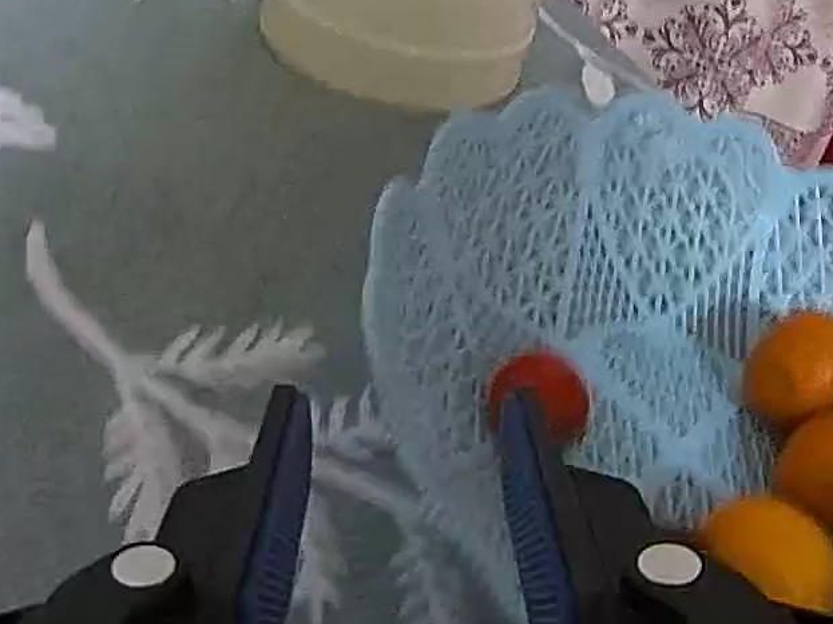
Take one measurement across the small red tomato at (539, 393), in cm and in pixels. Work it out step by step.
Physical size: about 2.7 cm
Edge pixels: (491, 381), (589, 407)
Apparent size = sqrt((589 - 491)^2 + (407 - 381)^2) = 101 px
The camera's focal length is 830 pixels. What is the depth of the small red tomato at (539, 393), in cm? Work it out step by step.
Distance from the camera = focal length * physical size / apparent size = 830 * 2.7 / 101 = 22.2 cm
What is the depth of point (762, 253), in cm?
27.5
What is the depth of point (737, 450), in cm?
23.3
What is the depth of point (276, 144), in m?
0.300
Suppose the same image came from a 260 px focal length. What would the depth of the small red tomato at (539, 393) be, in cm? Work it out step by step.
Distance from the camera = focal length * physical size / apparent size = 260 * 2.7 / 101 = 7.0 cm
